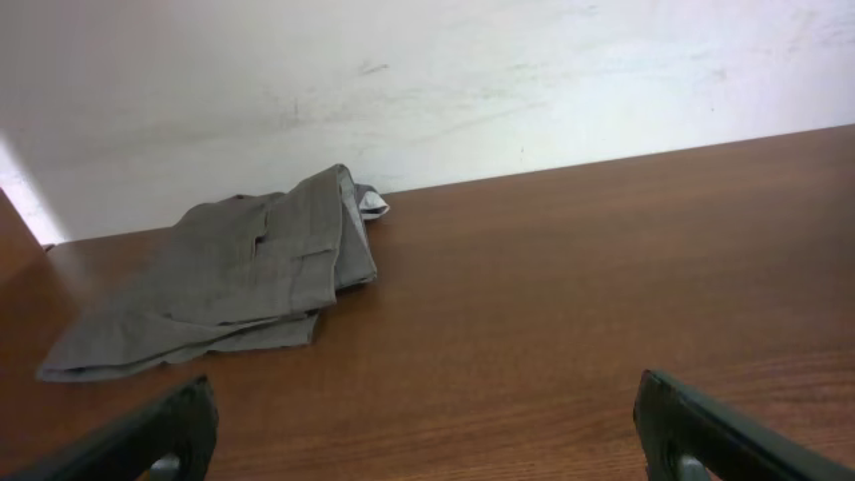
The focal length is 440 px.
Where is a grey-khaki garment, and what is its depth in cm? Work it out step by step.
Pixel: (259, 254)
Endpoints: (69, 327), (366, 241)
Size in pixels = √((366 - 69)² + (327 - 241)²) = 309 px
Actual size ≈ 28.8 cm
Distance from the camera = focal length · actual size / size in pixels = 440 · 28.8 / 309 = 41.0 cm
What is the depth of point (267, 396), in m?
0.33
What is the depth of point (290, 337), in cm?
36.9
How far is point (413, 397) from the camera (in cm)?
30.8
